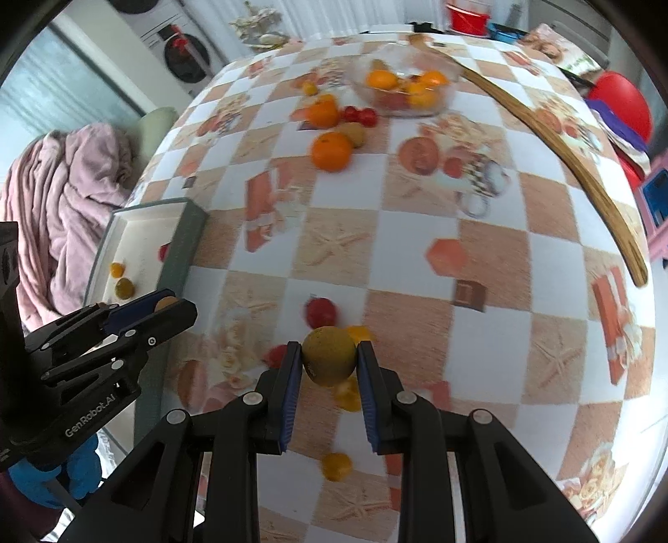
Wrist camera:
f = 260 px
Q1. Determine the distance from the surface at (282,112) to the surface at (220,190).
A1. 138 mm

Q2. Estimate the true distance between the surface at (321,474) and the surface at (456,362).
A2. 127 mm

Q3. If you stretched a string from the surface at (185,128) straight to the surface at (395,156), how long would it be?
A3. 395 mm

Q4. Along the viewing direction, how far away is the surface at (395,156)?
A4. 212 mm

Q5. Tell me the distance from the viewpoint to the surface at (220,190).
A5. 266 mm

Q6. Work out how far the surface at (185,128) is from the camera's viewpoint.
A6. 357 mm

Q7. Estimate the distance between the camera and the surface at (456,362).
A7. 152 mm

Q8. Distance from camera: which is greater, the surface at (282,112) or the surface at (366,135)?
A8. the surface at (282,112)

